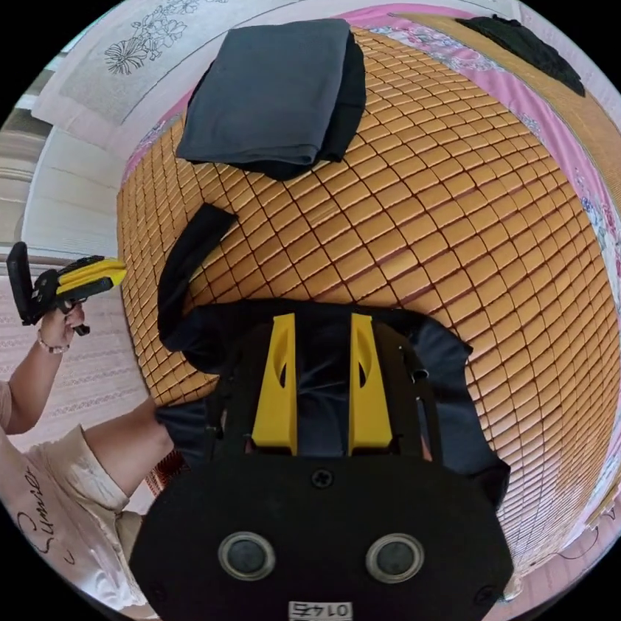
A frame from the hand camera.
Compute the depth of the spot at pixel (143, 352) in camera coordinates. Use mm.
Somewhere near 356 mm.
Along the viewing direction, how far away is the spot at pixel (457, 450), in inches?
7.1 in.
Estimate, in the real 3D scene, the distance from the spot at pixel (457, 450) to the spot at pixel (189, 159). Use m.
Around 0.571 m, point to point.
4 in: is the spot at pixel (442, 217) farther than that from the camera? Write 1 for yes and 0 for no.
1
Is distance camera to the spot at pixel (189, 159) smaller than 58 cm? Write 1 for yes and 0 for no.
1
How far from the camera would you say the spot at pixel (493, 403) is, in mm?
The depth is 173 mm.
